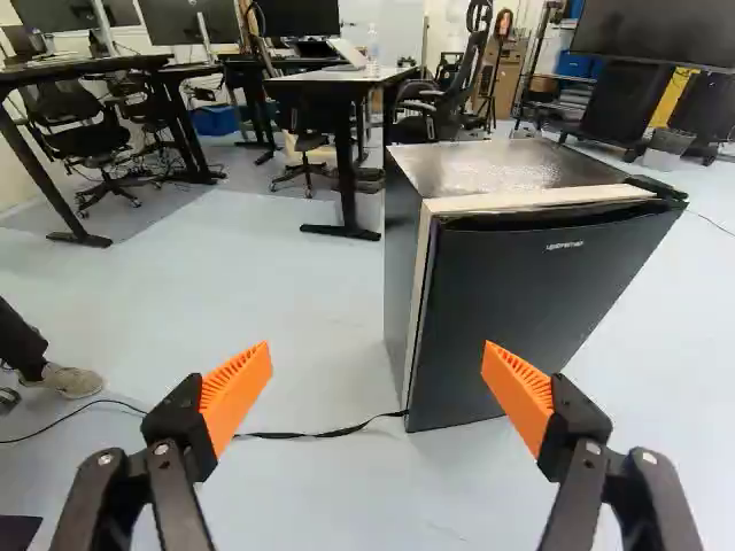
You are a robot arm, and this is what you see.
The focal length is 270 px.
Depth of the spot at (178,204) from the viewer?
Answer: 2.33 m
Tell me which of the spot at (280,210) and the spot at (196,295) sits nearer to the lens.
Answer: the spot at (196,295)
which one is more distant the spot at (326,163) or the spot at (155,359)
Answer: the spot at (326,163)
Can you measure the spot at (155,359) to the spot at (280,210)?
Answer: 1.40 m
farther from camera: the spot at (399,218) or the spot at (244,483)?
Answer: the spot at (244,483)
